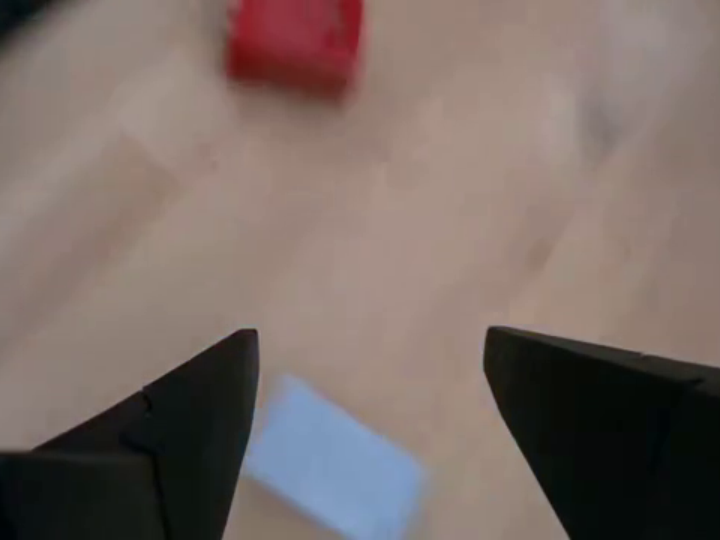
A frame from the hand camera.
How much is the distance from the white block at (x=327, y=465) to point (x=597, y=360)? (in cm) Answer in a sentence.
The real-world distance between the white block at (x=327, y=465) and point (x=597, y=360) is approximately 13.0 centimeters.
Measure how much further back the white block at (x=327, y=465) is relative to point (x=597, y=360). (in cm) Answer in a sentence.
Seen from the camera, the white block at (x=327, y=465) lies further off than point (x=597, y=360) by about 10.4 centimeters.
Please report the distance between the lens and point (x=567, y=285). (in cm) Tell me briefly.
The image puts point (x=567, y=285) at a depth of 23.7 centimeters.
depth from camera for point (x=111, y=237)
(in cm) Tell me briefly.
The distance from the camera to point (x=111, y=237) is 18.6 centimeters.
